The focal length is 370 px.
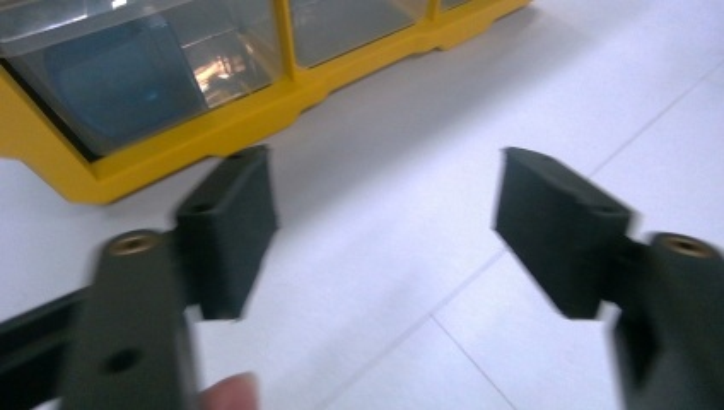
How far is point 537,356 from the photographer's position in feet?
0.550

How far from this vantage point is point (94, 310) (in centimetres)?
6.0

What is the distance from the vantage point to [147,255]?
0.241 ft

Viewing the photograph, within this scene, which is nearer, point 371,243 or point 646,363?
point 646,363

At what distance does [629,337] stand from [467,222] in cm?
13.7

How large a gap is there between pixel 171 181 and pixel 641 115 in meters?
0.319

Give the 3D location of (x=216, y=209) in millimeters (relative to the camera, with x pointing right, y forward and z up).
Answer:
(-31, 78, -1)

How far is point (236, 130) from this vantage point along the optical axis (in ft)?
0.705

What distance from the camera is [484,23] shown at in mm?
299

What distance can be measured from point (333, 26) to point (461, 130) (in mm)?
105

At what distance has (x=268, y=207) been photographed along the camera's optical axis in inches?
4.26

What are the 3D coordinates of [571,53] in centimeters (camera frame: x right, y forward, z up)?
(17.2, 30.2, 12.5)

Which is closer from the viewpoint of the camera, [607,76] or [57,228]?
[57,228]

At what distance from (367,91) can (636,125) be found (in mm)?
190

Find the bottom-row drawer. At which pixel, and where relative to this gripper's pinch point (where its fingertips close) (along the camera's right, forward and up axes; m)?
[128, 72], offset (-0.112, 0.061, 0.056)

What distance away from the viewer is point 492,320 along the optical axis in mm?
176

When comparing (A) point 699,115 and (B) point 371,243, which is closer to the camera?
(B) point 371,243

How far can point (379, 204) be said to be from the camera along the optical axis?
21.1 cm
